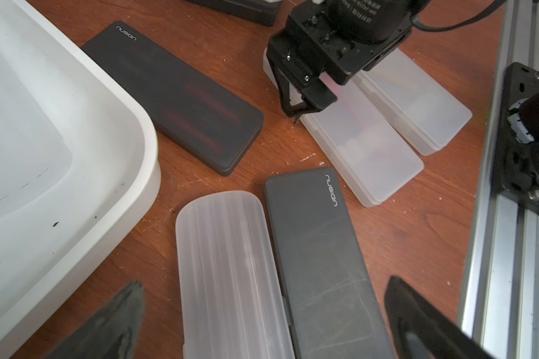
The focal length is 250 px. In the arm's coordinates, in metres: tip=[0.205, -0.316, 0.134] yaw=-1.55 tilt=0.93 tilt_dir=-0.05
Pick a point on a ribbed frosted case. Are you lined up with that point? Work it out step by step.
Ribbed frosted case: at (225, 274)
Where the gripper would land if lowered vertically: (254, 281)
Error right in the image ≈ -0.023 m
Error up in the image ≈ 0.005 m
Image right, in the arm's axes = (cos(yaw), sin(yaw)) = (cos(-1.55), sin(-1.55)) = (0.021, -1.000)
Image up, in the arm's axes = (-sin(yaw), cos(yaw)) = (1.000, 0.021)
Move = error right × image right + error up × image up = -0.023 × (0.021, -1.000) + 0.005 × (1.000, 0.021) = (0.005, 0.023) m
Target = tip + move = (0.205, -0.316) + (0.005, 0.023) = (0.210, -0.293) m
Length of the move = √(0.005² + 0.023²) = 0.024 m
Lined up (within 0.02 m)? 0.024 ≥ 0.02, so no
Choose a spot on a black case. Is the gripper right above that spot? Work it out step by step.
Black case: at (323, 262)
Where the gripper would land if lowered vertically: (254, 281)
Error right in the image ≈ 0.054 m
Error up in the image ≈ 0.012 m
Image right, in the arm's axes = (cos(yaw), sin(yaw)) = (cos(-1.55), sin(-1.55)) = (0.021, -1.000)
Image up, in the arm's axes = (-sin(yaw), cos(yaw)) = (1.000, 0.021)
Move = error right × image right + error up × image up = 0.054 × (0.021, -1.000) + 0.012 × (1.000, 0.021) = (0.013, -0.054) m
Target = tip + move = (0.205, -0.316) + (0.013, -0.054) = (0.218, -0.370) m
Length of the move = √(0.013² + (-0.054)²) = 0.056 m
Lined up (within 0.02 m)? 0.056 ≥ 0.02, so no
